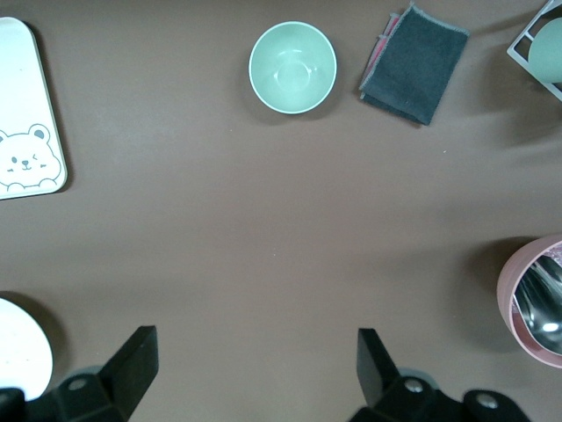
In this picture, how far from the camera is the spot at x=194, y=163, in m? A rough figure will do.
It's about 0.54 meters away.

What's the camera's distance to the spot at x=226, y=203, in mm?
That's 553 millimeters.

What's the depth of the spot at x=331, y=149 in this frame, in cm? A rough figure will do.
Approximately 53 centimeters.

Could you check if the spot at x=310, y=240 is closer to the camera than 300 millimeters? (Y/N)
N

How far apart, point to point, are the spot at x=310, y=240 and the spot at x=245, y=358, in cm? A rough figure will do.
Approximately 24 centimeters.

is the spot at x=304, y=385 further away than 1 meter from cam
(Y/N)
N

